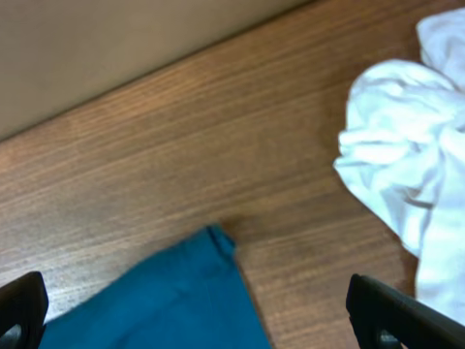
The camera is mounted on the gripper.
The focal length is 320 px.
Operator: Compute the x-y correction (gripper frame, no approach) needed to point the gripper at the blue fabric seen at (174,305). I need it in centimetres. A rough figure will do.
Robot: Left by 2 centimetres and down by 7 centimetres.
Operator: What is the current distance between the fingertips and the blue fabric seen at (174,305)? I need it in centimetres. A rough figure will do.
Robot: 9 centimetres.
